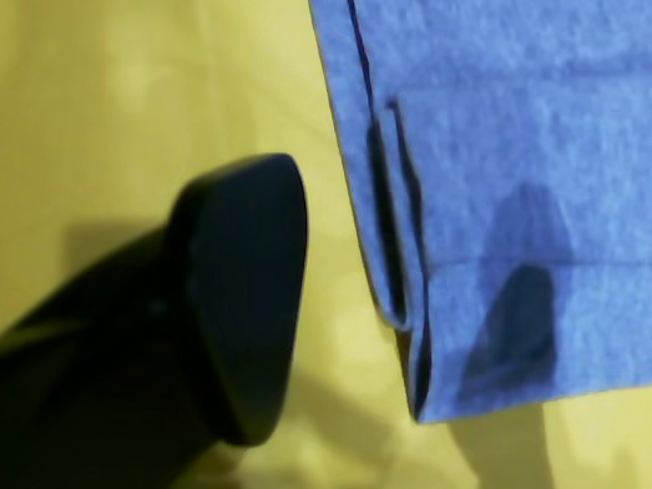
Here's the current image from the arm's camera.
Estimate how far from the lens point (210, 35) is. 187 millimeters
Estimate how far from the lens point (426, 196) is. 170 millimeters
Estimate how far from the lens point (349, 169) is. 177 millimeters
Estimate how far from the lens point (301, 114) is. 181 millimeters
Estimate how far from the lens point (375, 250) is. 172 millimeters
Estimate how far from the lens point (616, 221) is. 172 millimeters
